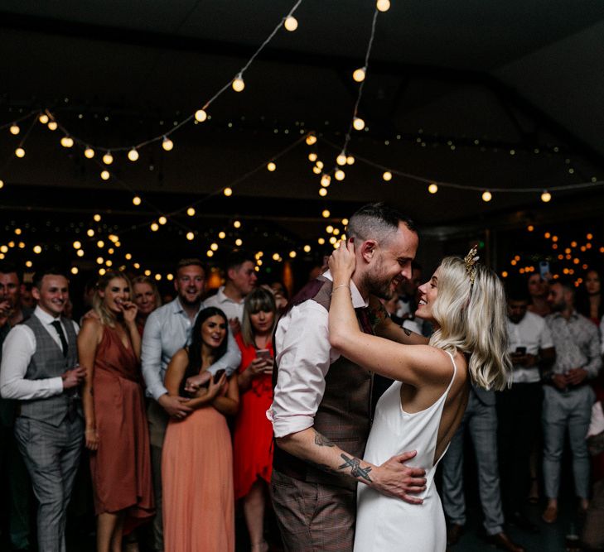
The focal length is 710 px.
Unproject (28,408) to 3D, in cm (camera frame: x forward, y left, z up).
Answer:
(344, 133, -64)

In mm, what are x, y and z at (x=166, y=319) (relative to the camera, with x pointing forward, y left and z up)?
(3980, 761, -247)

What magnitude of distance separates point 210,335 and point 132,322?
531mm

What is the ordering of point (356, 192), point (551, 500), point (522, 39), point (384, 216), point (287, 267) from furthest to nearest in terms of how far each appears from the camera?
point (287, 267) → point (356, 192) → point (522, 39) → point (551, 500) → point (384, 216)

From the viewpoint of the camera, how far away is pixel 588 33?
5602 millimetres

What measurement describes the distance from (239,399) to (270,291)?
0.64 metres

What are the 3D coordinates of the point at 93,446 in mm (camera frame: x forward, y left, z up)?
(3574, 1056, -863)

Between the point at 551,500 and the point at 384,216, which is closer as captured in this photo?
the point at 384,216

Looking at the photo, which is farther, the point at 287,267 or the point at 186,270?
the point at 287,267

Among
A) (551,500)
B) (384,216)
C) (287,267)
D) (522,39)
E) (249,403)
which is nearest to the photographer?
(384,216)

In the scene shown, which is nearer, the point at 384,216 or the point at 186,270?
the point at 384,216

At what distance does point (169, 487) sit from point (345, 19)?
361 cm

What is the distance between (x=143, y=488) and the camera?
3715mm

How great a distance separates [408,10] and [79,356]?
11.0ft

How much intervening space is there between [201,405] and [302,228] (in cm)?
735

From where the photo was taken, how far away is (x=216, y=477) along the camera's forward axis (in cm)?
349

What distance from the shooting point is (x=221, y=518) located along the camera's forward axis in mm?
3461

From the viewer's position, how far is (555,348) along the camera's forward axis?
471 cm

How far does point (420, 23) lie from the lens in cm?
542

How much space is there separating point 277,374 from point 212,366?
1.70m

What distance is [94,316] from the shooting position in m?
3.83

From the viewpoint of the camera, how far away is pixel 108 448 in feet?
11.9

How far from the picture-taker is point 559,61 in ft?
20.2
